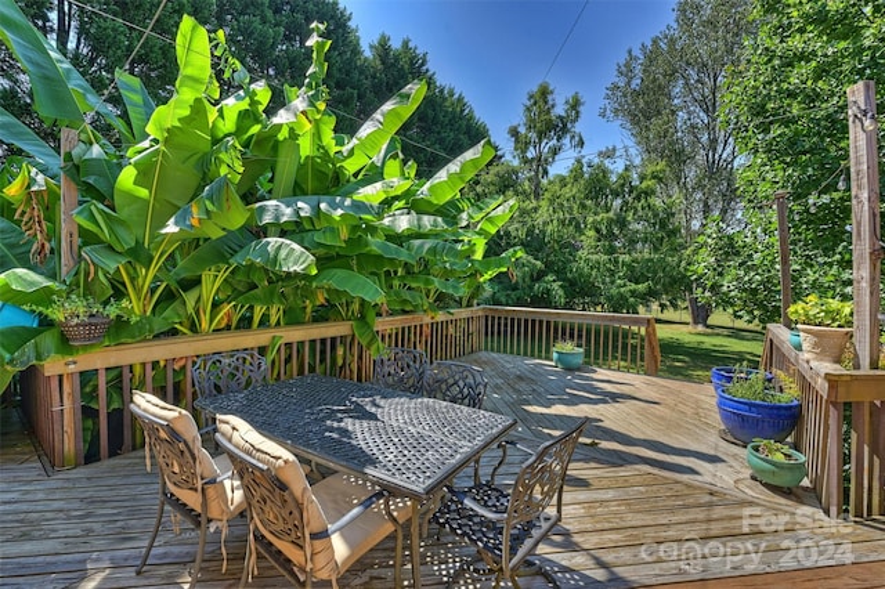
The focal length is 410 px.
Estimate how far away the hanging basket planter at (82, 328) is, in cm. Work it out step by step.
Endpoints: (60, 328), (112, 320)
Actual size ≈ 35.6 cm
Apparent size = √((112 − 60)² + (328 − 320)²) = 53 px
Depth = focal length × actual size / apparent size = 410 × 35.6 / 53 = 275.4 cm
